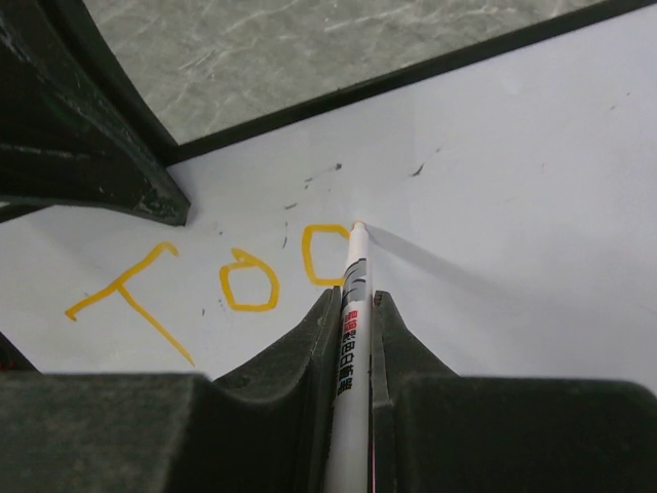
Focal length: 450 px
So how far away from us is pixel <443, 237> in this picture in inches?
7.3 inches.

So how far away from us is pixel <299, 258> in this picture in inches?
7.8 inches.

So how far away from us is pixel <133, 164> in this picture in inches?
6.4 inches.

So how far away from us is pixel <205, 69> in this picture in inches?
17.4 inches.

